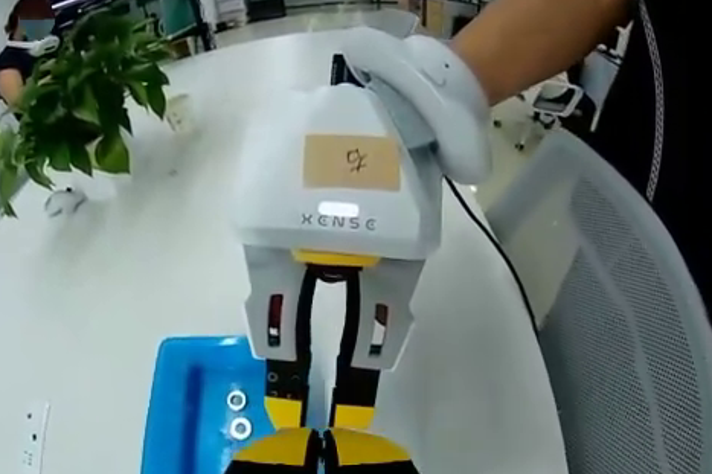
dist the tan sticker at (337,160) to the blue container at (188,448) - 11 inches
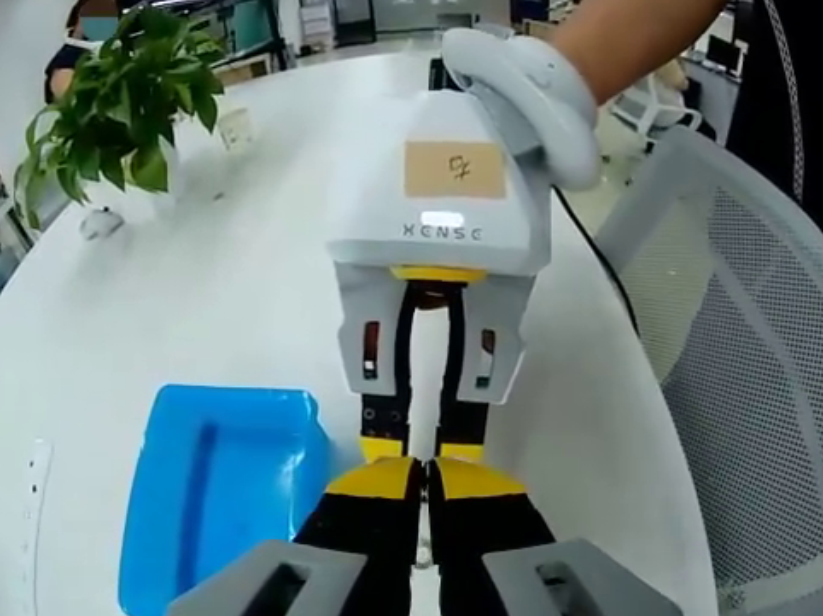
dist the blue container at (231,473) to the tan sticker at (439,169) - 9 inches
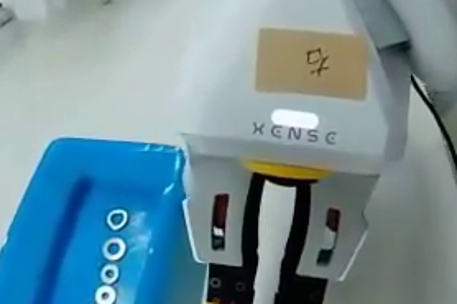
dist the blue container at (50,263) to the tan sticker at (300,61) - 10 inches
